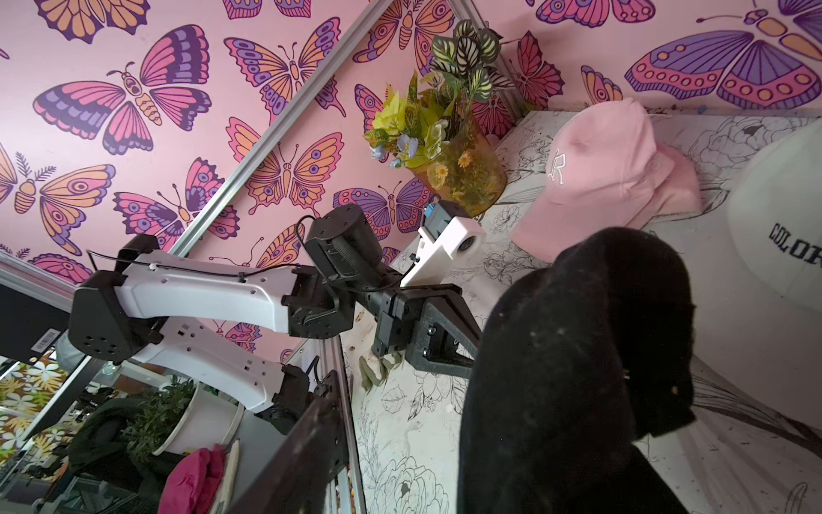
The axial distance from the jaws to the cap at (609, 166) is 28.6 cm.
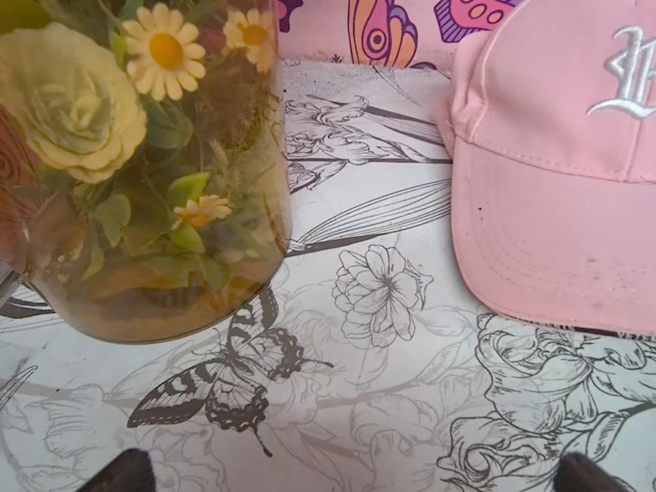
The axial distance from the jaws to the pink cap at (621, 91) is 14.2 cm.
